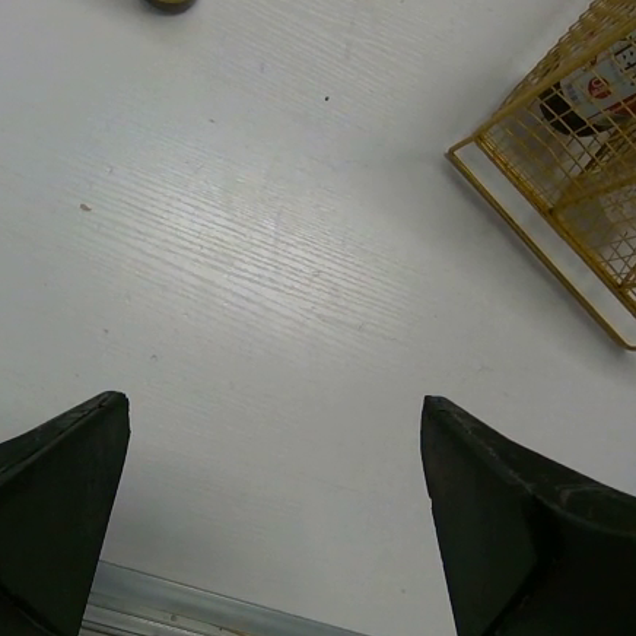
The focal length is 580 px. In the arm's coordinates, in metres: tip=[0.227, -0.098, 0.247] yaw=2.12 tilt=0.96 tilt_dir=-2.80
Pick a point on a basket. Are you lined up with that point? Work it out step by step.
Basket: pixel (632, 137)
Spot straight below the gripper: (187, 382)
Gap right in the picture ≈ 0.274 m
Gap up in the picture ≈ 0.157 m
Picture right, in the arm's axes = (cos(yaw), sin(yaw)) = (cos(2.12), sin(2.12)) = (-0.522, 0.853)
Picture up, in the arm's axes = (-sin(yaw), cos(yaw)) = (-0.853, -0.522)
Move = gap right · picture right + gap up · picture up = 0.274 · (-0.522, 0.853) + 0.157 · (-0.853, -0.522) = (-0.277, 0.152) m
New position = tip + move = (0.227, -0.098) + (-0.277, 0.152) = (-0.050, 0.054) m
Distance to move = √((-0.277)² + 0.152²) = 0.316 m
Lined up (within 0.02 m)? 0.316 ≥ 0.02, so no
